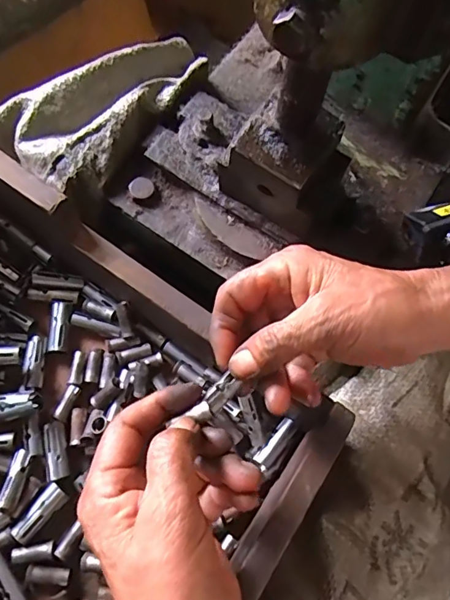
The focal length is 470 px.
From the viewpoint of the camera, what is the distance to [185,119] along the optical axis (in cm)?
36.8

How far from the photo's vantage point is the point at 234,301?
268mm

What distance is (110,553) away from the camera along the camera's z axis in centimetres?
20.6

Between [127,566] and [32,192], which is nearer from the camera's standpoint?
[127,566]

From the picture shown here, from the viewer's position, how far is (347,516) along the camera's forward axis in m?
0.323

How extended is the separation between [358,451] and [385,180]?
0.694ft

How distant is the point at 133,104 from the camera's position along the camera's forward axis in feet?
1.173

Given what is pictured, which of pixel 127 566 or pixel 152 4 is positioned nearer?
pixel 127 566

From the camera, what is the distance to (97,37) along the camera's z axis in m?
0.606

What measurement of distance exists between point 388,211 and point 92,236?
21.5 cm

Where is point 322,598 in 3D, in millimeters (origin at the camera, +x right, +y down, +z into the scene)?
(61, 188, 298)

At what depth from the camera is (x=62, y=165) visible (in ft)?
1.158

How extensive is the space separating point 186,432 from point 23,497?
0.474ft

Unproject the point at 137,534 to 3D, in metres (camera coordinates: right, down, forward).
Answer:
(-0.038, 0.101, 0.203)

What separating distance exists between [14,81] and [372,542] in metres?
0.603

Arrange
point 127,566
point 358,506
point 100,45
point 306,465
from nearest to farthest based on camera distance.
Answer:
point 127,566, point 306,465, point 358,506, point 100,45

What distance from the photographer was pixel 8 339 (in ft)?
1.091

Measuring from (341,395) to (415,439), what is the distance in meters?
0.058

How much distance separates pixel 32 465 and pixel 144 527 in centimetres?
14.5

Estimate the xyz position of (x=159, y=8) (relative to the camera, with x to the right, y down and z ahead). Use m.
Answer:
(-0.090, -0.396, 0.644)

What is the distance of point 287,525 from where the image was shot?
272 millimetres

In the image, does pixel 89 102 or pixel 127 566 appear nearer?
pixel 127 566

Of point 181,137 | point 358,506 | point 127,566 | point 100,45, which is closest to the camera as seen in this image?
point 127,566
